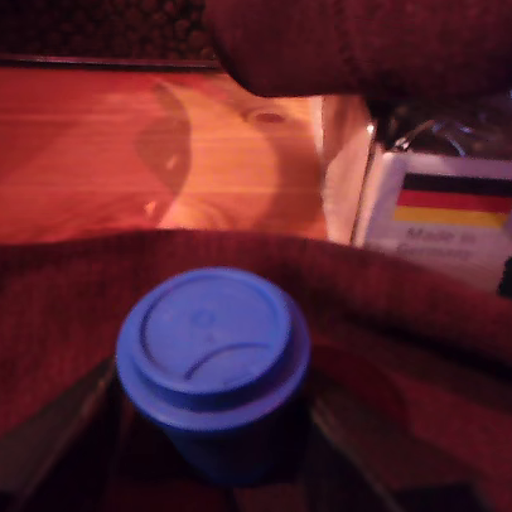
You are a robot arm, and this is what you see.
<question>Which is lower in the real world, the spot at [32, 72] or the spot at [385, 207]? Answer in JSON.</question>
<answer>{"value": "spot at [32, 72]"}</answer>
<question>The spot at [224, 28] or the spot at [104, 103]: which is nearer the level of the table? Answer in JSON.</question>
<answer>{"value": "spot at [104, 103]"}</answer>
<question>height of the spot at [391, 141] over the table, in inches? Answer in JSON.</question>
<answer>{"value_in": 2.0}</answer>
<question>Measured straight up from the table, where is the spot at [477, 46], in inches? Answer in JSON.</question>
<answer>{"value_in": 3.3}</answer>
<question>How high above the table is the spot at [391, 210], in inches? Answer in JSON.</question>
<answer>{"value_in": 1.4}</answer>
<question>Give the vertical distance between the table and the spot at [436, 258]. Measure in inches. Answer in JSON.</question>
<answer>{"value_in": 0.8}</answer>
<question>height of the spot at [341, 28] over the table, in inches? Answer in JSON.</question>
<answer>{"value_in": 3.0}</answer>
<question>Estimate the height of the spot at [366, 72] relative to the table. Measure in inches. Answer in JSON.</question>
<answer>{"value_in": 2.8}</answer>
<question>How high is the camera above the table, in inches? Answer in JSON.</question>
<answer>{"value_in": 5.0}</answer>
